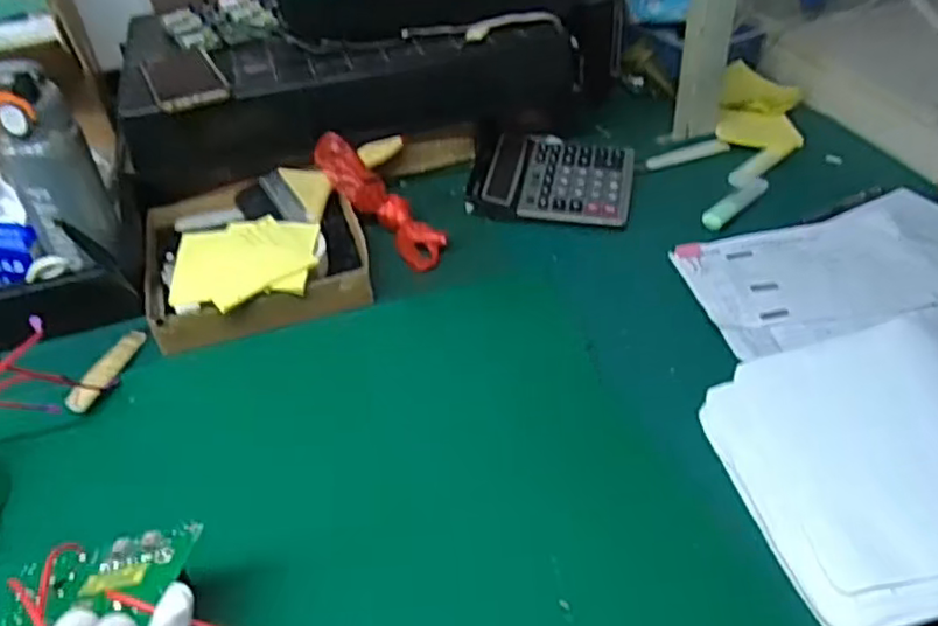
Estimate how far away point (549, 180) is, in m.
0.884
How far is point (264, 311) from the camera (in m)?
0.777
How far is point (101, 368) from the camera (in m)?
0.685
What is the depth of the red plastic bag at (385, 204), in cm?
83.4
